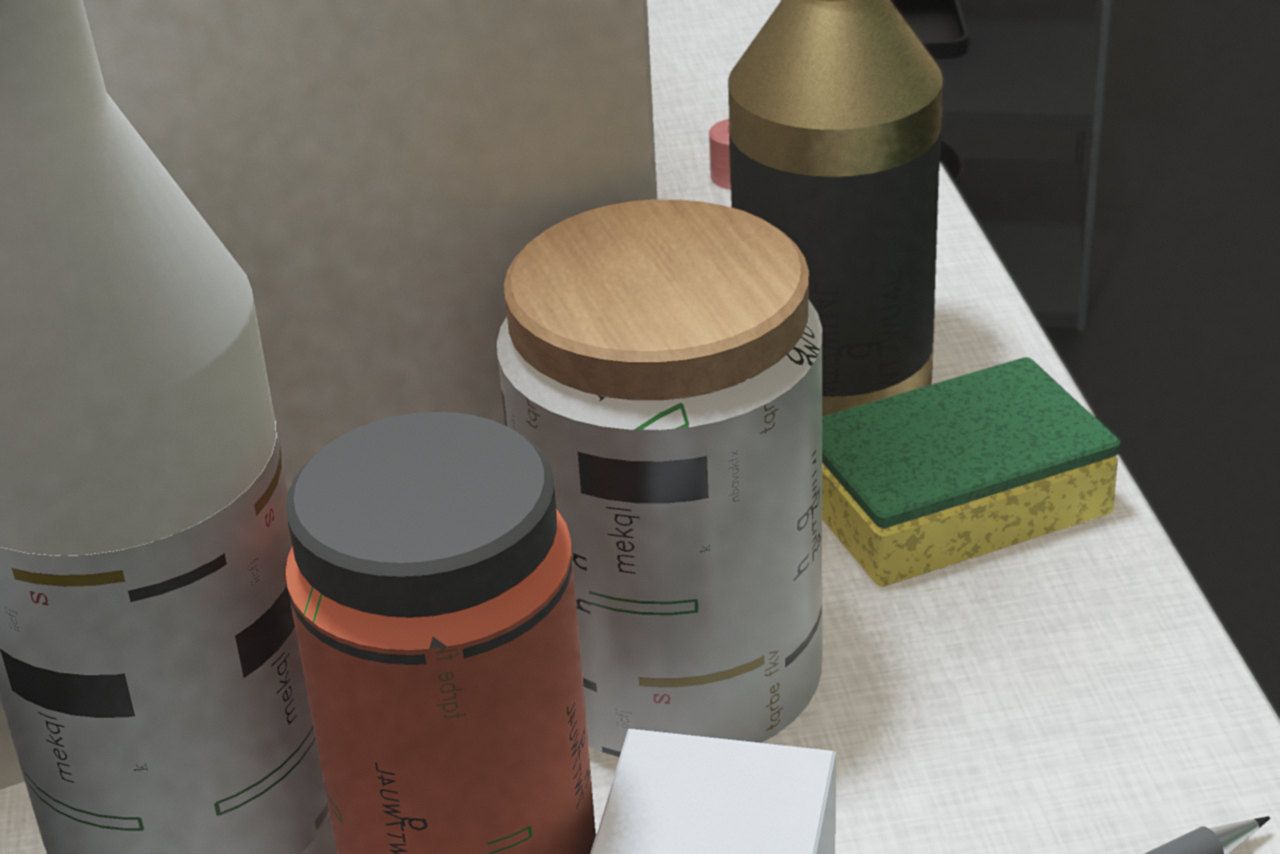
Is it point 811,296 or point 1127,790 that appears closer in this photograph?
point 1127,790

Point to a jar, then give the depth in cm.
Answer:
[678,459], 55.0 cm

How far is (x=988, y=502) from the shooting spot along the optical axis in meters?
0.675

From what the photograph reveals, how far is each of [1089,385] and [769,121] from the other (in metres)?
1.465

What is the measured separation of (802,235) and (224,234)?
214 millimetres

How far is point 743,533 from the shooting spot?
57.0 cm

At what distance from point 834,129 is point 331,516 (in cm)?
27.1

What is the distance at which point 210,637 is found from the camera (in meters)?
0.491

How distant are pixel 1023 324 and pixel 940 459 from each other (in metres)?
0.132

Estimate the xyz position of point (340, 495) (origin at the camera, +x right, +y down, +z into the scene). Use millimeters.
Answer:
(-65, 15, 474)

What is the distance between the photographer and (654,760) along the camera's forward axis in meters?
0.533

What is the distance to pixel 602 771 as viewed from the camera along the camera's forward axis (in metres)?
0.619

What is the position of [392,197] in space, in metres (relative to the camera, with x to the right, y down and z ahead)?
(-0.066, -0.061, 0.578)

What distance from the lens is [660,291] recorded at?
0.560 m

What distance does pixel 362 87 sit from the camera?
55.7 cm

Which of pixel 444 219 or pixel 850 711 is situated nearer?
pixel 444 219

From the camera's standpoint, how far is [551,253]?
1.897 ft
